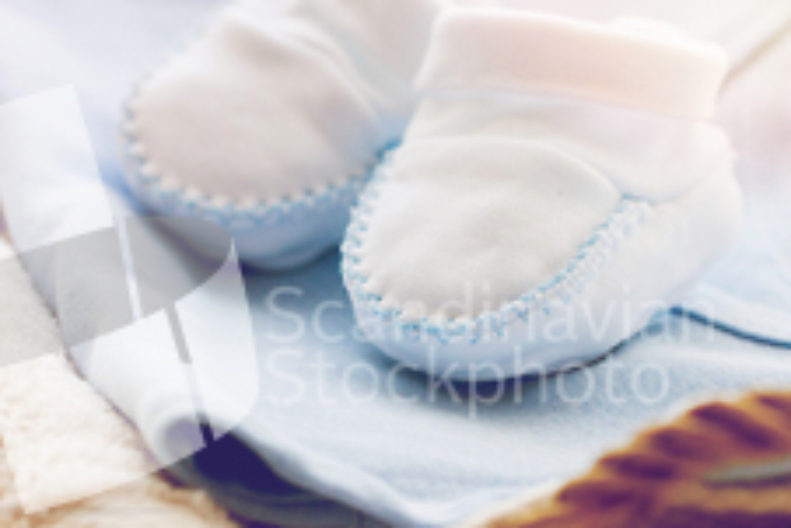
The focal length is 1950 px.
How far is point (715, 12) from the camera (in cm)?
55.2
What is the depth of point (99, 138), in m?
0.496
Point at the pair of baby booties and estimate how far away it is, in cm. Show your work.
Position in the image: (446, 152)
Edge pixels: (152, 75), (733, 236)
Size in pixels = √((733 − 152)² + (236 − 75)²) = 603 px
True size ≈ 13.4 cm
Depth = focal length × true size / size in pixels = 1950 × 13.4 / 603 = 43.3 cm
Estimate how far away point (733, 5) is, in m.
0.551
